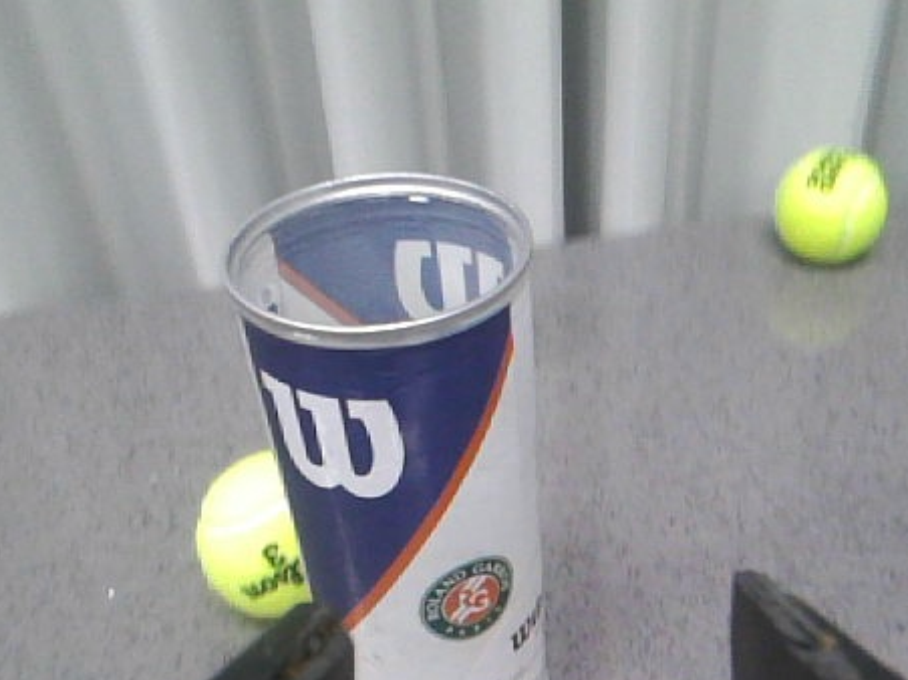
width of the ball at (832, 198)? Tell me briefly.
Answer:
roughly 0.065 m
How do the can and the ball at (832, 198) compare, which is closer to the camera? Tell me briefly.
Answer:
The can, I think.
